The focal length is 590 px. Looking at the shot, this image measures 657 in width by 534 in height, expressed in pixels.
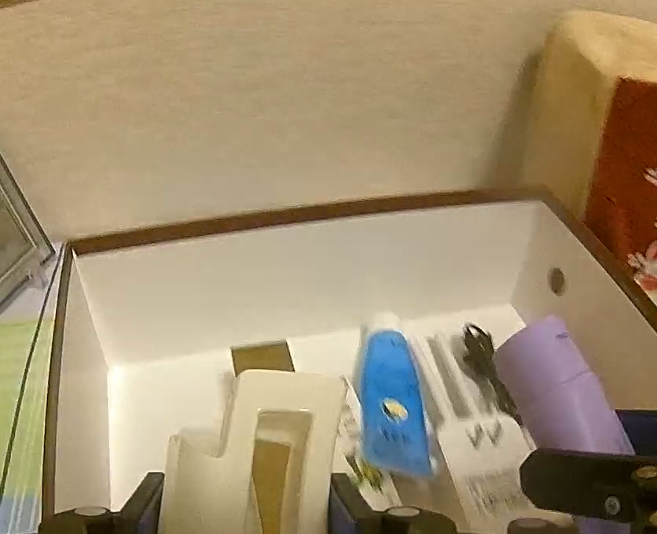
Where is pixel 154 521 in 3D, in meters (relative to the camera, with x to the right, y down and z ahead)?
(-0.036, 0.054, 0.112)

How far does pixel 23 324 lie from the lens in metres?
0.437

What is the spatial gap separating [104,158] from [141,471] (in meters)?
0.294

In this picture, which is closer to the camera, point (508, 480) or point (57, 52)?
point (508, 480)

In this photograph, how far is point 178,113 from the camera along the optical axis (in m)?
0.497

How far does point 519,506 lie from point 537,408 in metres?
0.159

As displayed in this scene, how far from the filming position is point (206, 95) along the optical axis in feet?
1.622

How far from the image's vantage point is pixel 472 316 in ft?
1.529

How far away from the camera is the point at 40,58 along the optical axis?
431 mm

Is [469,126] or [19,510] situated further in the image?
[469,126]

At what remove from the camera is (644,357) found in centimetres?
32.4

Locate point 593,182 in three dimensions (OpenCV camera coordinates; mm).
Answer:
(187, -63, 380)

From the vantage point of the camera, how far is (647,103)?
13.35 inches

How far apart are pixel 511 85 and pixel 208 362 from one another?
40.1cm

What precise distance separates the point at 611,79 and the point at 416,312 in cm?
23.0

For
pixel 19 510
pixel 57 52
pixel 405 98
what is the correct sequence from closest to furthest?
1. pixel 19 510
2. pixel 57 52
3. pixel 405 98

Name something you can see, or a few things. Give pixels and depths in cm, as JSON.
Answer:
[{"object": "white plastic holder", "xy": [257, 481], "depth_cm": 14.0}]

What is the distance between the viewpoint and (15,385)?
0.385m
